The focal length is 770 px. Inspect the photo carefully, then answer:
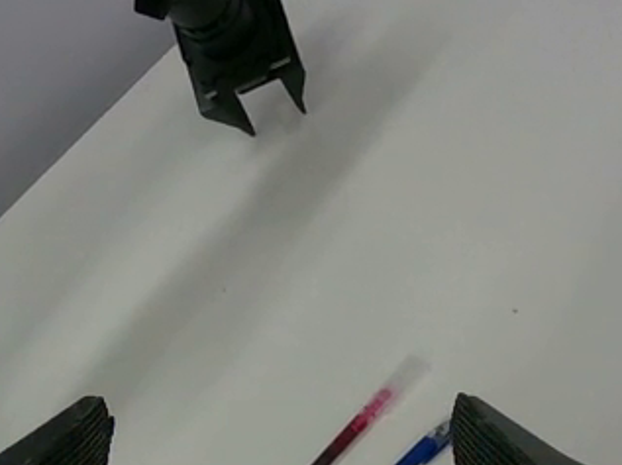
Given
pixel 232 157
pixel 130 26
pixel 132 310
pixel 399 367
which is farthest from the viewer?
pixel 130 26

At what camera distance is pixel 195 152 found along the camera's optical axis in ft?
2.505

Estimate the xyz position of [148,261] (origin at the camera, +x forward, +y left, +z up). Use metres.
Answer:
(0.677, 0.145, -0.027)

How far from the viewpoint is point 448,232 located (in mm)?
589

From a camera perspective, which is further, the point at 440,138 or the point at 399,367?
the point at 440,138

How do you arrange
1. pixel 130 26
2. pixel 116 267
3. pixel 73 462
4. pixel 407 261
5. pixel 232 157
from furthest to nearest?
pixel 130 26 > pixel 232 157 > pixel 116 267 > pixel 407 261 > pixel 73 462

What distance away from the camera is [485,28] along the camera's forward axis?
74.5cm

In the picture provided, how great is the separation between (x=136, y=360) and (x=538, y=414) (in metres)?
0.311

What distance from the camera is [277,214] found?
0.663m

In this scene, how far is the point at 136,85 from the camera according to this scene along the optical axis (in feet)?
2.903

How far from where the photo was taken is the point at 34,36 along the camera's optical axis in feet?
2.781

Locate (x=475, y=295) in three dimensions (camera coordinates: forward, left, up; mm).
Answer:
(541, -115, -45)

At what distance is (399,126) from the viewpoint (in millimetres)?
689

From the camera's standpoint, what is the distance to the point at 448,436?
471 mm

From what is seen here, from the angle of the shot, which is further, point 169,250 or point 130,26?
point 130,26

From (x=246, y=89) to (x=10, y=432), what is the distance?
34.3 centimetres

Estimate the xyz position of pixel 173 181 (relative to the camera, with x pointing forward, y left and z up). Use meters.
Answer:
(0.742, 0.132, 0.048)

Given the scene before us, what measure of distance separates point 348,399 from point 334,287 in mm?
101

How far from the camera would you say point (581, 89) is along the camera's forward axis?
648 mm

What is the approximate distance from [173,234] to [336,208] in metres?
0.153

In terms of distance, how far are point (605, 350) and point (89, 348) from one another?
1.307 feet

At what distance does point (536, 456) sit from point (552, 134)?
550 millimetres

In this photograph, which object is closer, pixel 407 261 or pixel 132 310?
pixel 407 261
